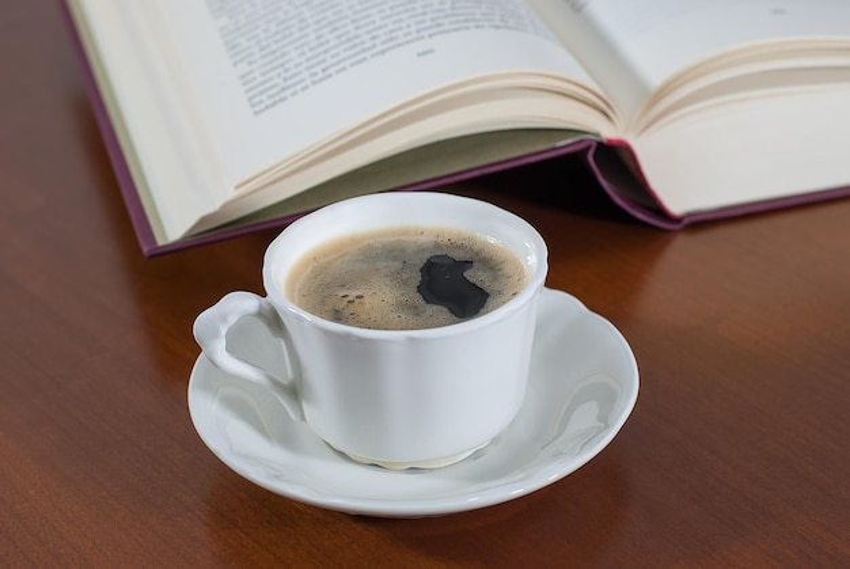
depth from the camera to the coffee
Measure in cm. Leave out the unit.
49.6
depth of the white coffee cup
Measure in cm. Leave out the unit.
45.6
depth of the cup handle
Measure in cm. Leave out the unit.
48.1
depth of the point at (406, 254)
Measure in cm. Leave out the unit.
50.9
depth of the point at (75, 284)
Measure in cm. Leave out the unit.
60.3
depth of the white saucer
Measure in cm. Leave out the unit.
47.8
